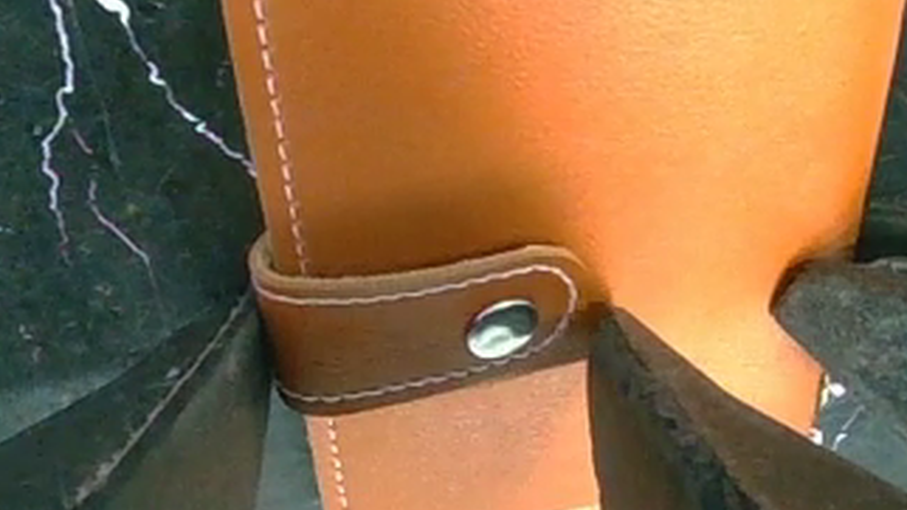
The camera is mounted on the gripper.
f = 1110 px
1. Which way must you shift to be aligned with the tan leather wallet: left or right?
Right
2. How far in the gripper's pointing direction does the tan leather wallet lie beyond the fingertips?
0.2 inches
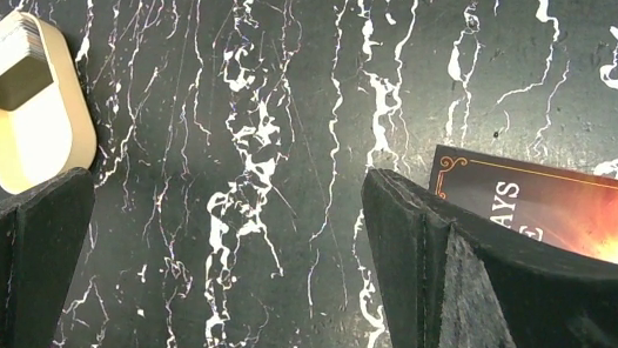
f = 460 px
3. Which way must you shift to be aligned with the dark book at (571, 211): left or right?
Right
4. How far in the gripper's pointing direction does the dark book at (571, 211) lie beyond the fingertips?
2.3 inches
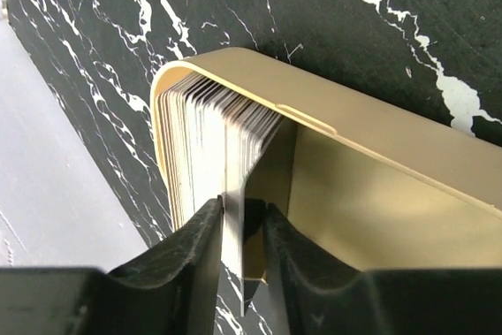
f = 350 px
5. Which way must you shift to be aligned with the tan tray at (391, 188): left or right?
Right
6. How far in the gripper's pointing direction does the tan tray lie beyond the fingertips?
0.3 inches
